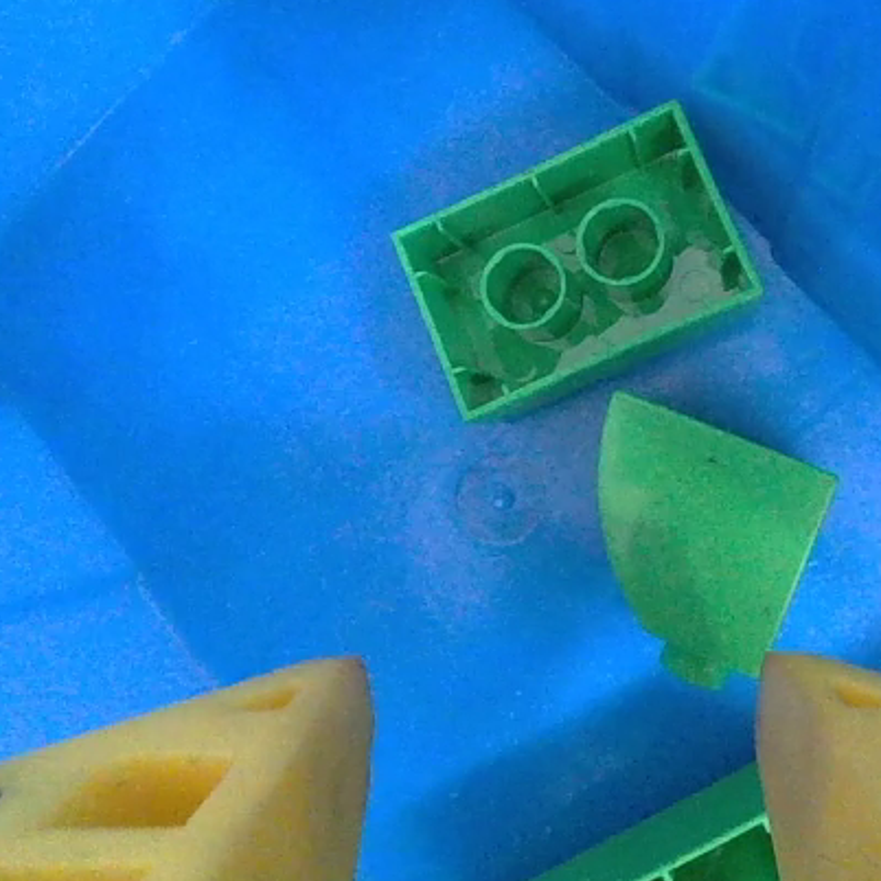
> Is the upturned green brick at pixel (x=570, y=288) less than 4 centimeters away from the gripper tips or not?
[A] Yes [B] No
[B]
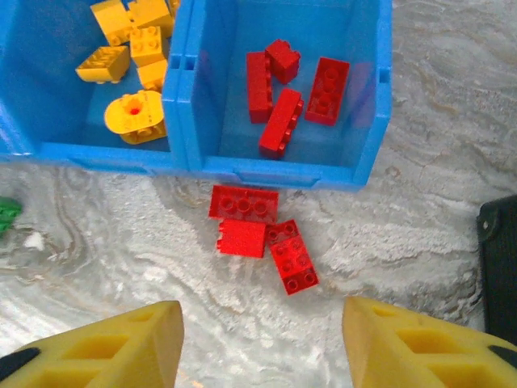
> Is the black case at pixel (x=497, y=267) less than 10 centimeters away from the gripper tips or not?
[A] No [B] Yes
[A]
